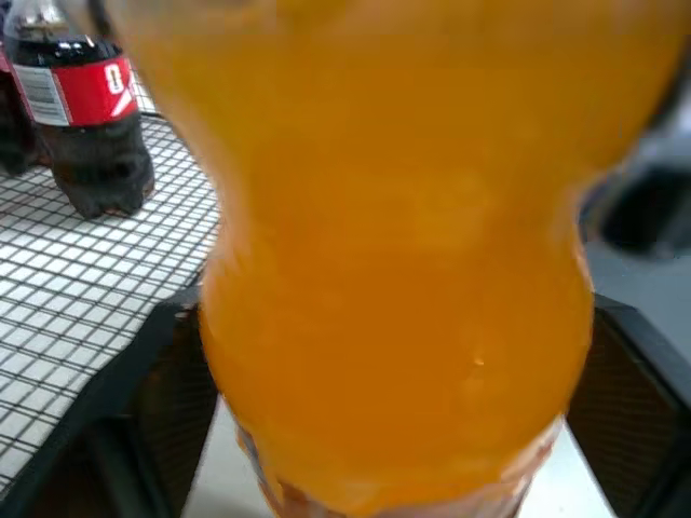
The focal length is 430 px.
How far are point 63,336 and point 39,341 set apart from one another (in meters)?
0.01

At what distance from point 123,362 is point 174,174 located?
30.0 cm

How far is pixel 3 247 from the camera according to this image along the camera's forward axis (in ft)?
0.83

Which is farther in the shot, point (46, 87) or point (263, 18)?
point (46, 87)

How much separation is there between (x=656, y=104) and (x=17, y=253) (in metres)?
0.31

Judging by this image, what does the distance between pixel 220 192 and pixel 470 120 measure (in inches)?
1.35

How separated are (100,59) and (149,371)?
0.24 m

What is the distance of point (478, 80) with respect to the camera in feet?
0.14

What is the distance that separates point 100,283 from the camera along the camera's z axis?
237 mm

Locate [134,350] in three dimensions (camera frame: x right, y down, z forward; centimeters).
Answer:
(-3.1, 1.3, 6.3)

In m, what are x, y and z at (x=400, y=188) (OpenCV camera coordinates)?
(0.006, -0.008, 0.049)

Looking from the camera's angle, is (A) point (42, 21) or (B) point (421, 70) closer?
(B) point (421, 70)

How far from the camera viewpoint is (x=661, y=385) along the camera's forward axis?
59mm

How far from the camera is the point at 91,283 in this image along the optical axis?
236 millimetres

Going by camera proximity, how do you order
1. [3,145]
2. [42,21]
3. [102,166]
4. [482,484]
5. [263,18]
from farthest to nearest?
[3,145]
[102,166]
[42,21]
[482,484]
[263,18]

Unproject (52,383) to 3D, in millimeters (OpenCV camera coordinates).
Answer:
(-130, 55, 186)

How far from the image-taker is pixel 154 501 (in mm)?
63

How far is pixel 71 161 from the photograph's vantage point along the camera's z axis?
0.25 metres

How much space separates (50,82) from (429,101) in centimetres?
25.7

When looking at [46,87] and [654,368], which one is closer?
[654,368]

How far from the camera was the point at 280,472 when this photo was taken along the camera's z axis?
6.6 centimetres

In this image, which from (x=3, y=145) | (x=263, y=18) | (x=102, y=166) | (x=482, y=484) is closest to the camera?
(x=263, y=18)

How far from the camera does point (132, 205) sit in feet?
0.93
